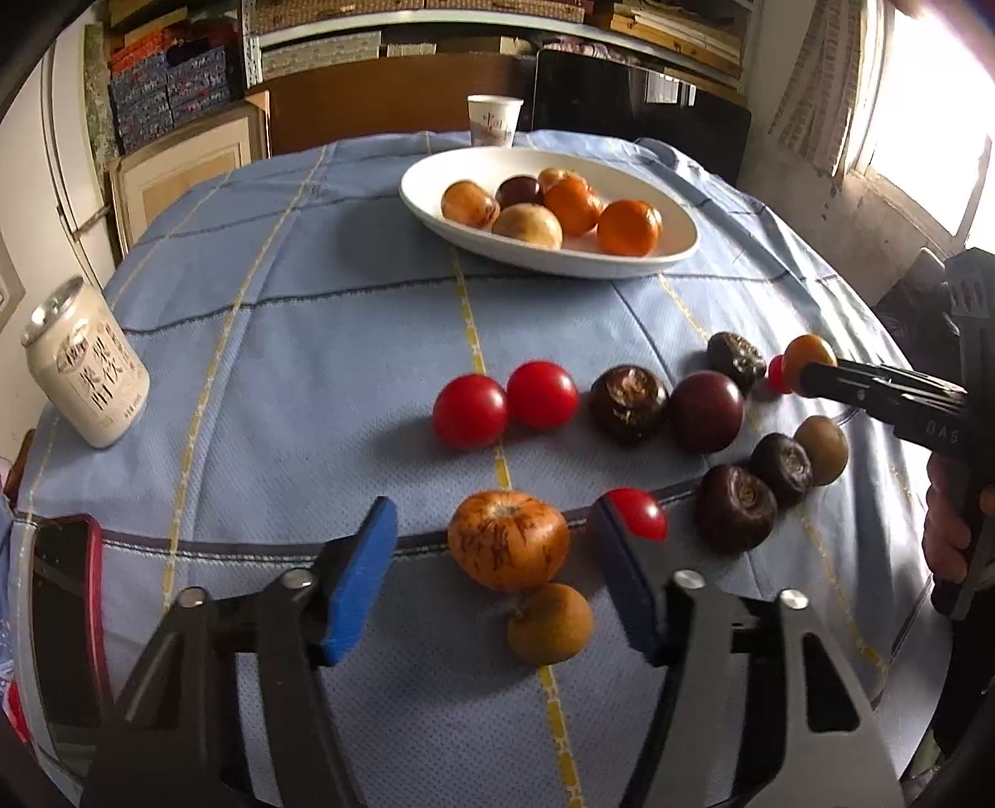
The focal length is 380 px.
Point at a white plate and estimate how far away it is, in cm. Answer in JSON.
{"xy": [489, 166], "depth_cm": 33.9}
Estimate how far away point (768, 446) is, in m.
0.154
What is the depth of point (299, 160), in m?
0.418
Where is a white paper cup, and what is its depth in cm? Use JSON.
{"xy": [492, 113], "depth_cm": 37.0}
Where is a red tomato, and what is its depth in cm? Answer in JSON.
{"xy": [471, 405], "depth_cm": 15.0}
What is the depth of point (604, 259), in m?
0.206
